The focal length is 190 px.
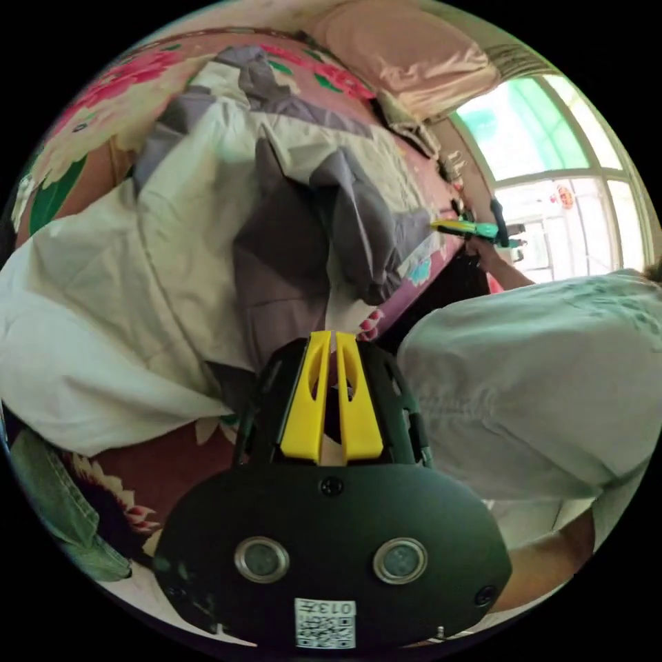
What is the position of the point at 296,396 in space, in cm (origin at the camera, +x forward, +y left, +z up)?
(8.0, 1.6, -2.6)

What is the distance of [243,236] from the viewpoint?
19.5 cm

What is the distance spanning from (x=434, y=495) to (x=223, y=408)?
0.21m

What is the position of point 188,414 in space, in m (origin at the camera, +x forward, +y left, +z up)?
(0.155, 0.147, -0.079)

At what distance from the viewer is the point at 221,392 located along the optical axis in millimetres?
190

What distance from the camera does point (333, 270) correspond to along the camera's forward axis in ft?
0.84

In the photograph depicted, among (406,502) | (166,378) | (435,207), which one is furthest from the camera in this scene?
(435,207)

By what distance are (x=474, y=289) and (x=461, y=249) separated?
223 mm

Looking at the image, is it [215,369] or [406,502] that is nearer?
[406,502]

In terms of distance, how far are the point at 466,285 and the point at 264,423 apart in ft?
3.77

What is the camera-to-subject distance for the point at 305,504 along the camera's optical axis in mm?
41

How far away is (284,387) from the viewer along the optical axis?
0.275 feet

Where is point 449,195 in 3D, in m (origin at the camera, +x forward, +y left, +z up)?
(0.803, -0.656, 0.792)

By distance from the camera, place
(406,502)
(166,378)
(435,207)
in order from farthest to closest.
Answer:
(435,207)
(166,378)
(406,502)

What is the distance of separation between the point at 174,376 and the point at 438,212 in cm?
93.7

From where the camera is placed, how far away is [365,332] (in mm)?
353

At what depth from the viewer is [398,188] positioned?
43.0 centimetres

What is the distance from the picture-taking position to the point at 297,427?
0.07m

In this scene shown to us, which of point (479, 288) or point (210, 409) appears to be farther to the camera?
point (479, 288)

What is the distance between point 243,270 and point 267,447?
193 millimetres

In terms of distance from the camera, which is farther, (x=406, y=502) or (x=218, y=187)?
(x=218, y=187)

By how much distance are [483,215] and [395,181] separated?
1116 mm

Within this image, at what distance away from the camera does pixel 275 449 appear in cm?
6.0
